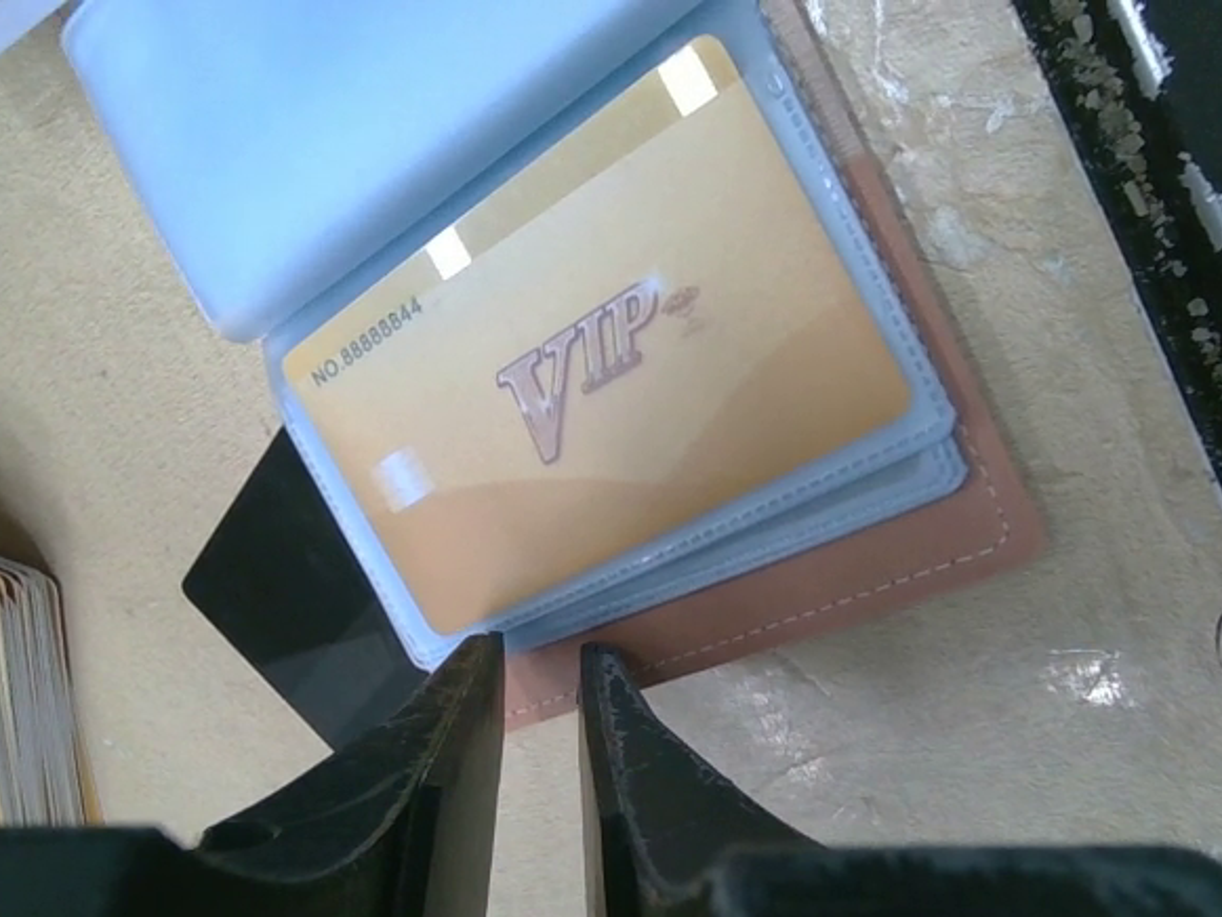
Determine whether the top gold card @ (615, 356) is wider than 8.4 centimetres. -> no
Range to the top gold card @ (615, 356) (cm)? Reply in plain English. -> The distance from the camera to the top gold card @ (615, 356) comes out to 12.8 centimetres.
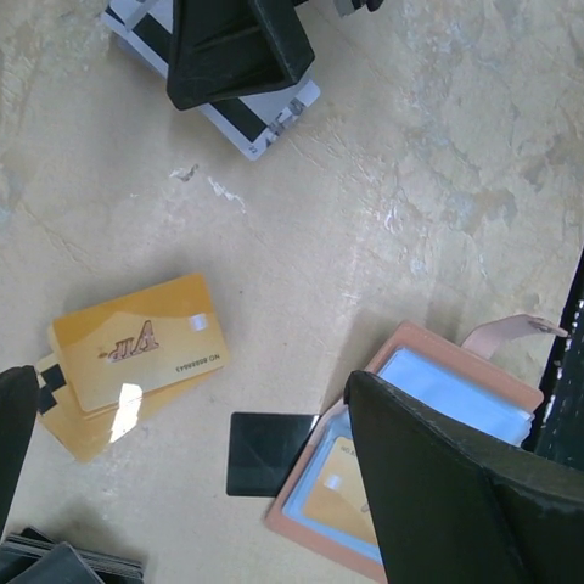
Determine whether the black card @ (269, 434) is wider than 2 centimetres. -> yes
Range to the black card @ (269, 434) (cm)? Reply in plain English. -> The distance from the camera to the black card @ (269, 434) comes out to 32.5 centimetres.
